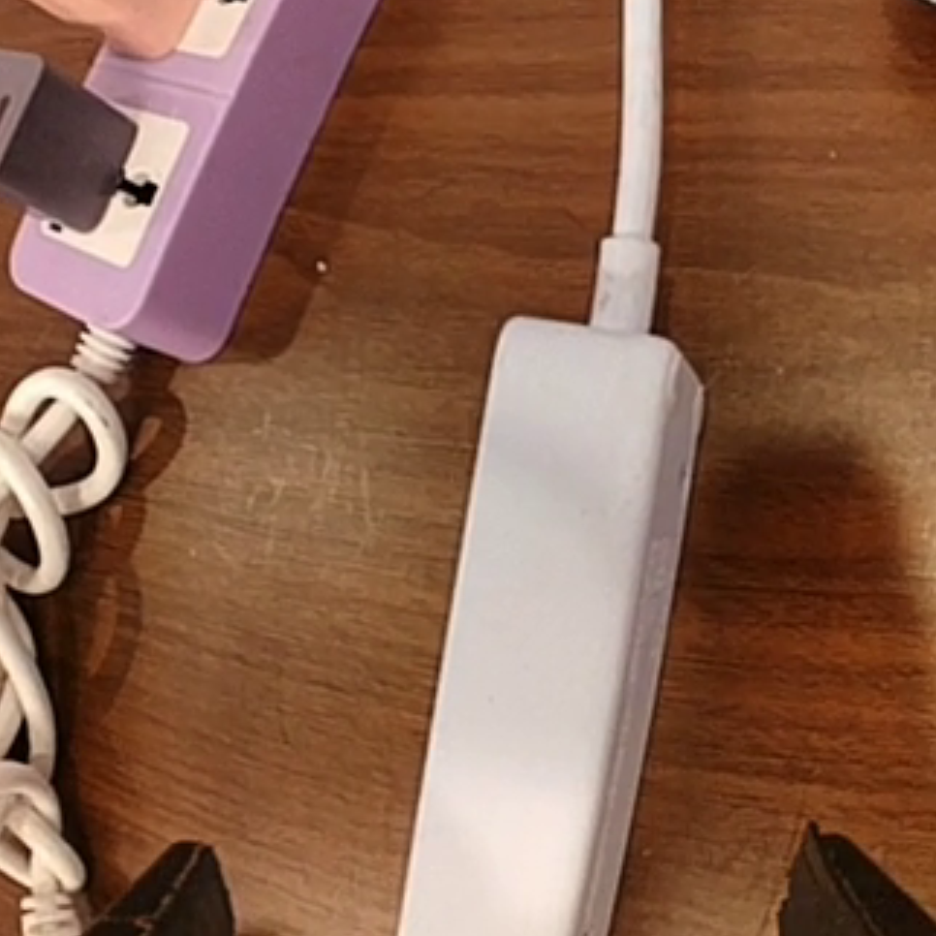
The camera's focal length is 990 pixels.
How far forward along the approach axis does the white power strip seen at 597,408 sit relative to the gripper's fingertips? Ignoring sideways offset, the white power strip seen at 597,408 is ahead of the fingertips along the gripper's pointing direction by 2.6 inches.
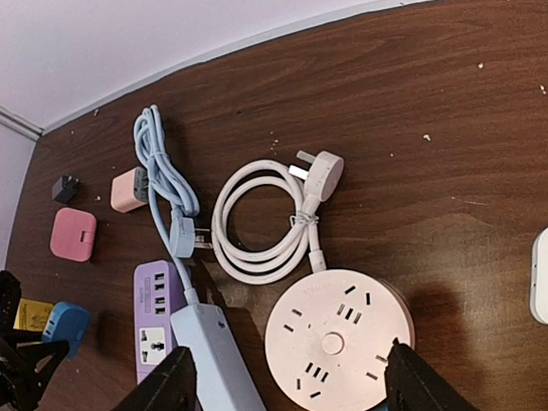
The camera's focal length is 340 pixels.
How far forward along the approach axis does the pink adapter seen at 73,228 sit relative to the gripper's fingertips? Ignoring sideways offset, the pink adapter seen at 73,228 is ahead of the fingertips along the gripper's pointing direction by 10.2 inches.
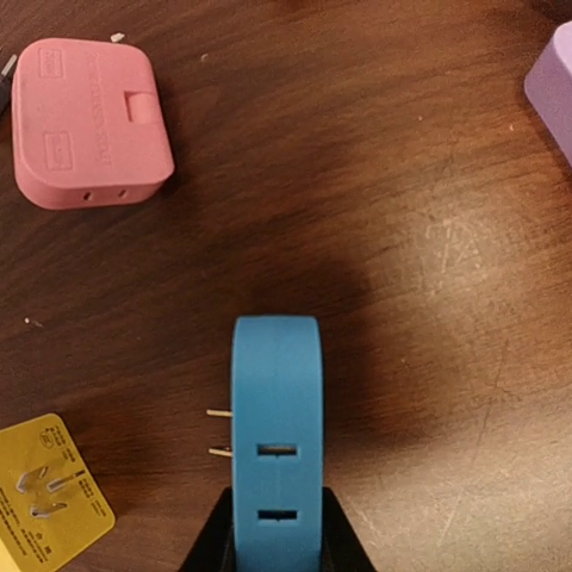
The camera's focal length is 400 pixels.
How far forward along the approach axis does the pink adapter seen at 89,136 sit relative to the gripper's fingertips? Ignoring sideways offset, the pink adapter seen at 89,136 is ahead of the fingertips along the gripper's pointing direction by 2.5 inches.
